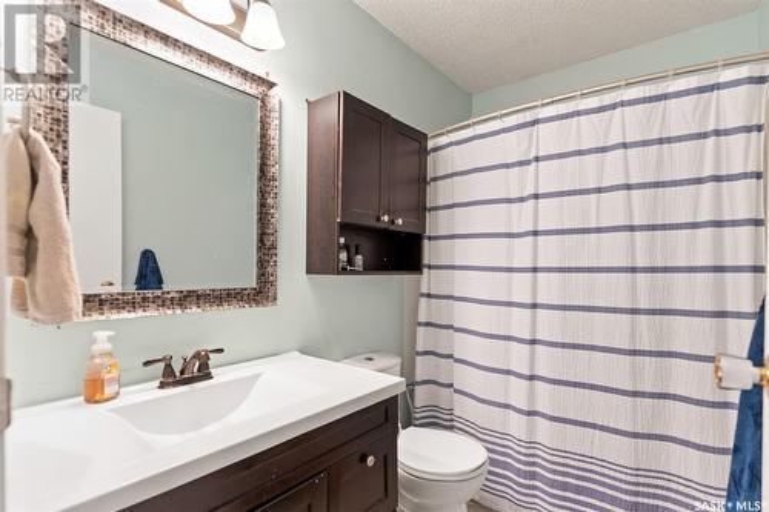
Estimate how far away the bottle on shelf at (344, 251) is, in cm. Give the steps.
Opposite edges: (342, 236), (344, 270)
Real size ≈ 15.9 cm
Apparent size = √((344 - 342)² + (270 - 236)²) = 34 px
Focal length ≈ 380 px
Distance from the camera = focal length · real size / apparent size = 380 · 15.9 / 34 = 177.7 cm
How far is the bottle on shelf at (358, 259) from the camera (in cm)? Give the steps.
Opposite edges: (358, 243), (358, 270)
Real size ≈ 13.2 cm
Apparent size = 270 - 243 = 27 px
Distance from the camera = focal length · real size / apparent size = 380 · 13.2 / 27 = 185.8 cm
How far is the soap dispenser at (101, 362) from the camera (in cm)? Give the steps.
Opposite edges: (101, 330), (101, 402)
Real size ≈ 19.8 cm
Apparent size = 402 - 330 = 72 px
Distance from the camera = focal length · real size / apparent size = 380 · 19.8 / 72 = 104.5 cm
